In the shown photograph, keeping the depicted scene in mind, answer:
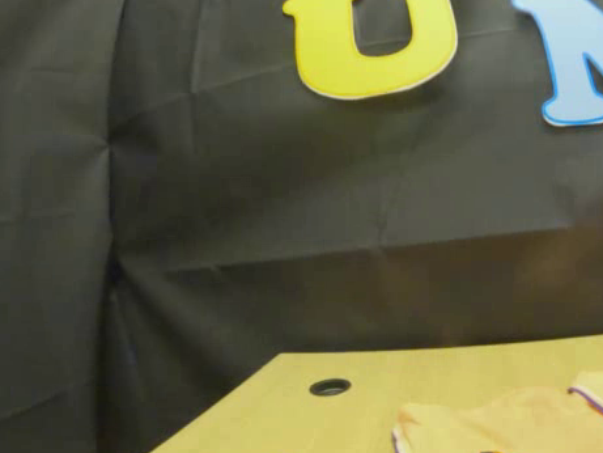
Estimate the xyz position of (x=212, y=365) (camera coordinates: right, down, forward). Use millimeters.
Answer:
(-202, 330, 845)

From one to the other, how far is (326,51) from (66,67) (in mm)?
600

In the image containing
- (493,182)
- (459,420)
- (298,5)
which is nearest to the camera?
(459,420)

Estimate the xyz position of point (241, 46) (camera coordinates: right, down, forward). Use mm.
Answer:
(-141, -427, 800)

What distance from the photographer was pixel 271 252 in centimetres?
77.6

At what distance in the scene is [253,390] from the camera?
0.548 metres

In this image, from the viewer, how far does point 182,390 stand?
88.2 cm

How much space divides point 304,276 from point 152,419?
0.593 meters

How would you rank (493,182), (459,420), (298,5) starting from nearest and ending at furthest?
(459,420), (493,182), (298,5)

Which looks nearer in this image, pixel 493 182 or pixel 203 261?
pixel 493 182

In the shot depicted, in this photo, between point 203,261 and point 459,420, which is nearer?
point 459,420

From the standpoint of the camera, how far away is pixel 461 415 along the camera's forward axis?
36.8 cm

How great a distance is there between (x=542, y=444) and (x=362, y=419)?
7.86 inches

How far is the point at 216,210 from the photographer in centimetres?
81.7

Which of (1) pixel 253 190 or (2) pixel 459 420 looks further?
(1) pixel 253 190

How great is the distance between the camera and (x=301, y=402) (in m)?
0.484

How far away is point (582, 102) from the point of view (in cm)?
54.2

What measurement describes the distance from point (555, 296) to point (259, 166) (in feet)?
1.909

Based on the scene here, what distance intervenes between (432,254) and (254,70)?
532 millimetres

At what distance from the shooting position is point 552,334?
571 millimetres

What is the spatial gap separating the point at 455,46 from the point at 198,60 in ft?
1.717

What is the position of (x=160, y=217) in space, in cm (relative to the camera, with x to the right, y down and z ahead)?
(-30.2, -2.7, 85.9)

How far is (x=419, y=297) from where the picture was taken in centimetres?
66.8
